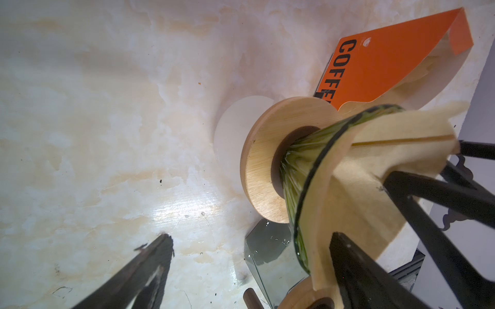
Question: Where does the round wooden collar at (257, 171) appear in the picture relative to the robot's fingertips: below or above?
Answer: above

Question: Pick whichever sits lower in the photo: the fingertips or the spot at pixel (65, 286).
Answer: the spot at pixel (65, 286)

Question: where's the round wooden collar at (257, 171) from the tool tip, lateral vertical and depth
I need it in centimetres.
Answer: 0.6 cm to the right, 1.7 cm up, 4.2 cm forward

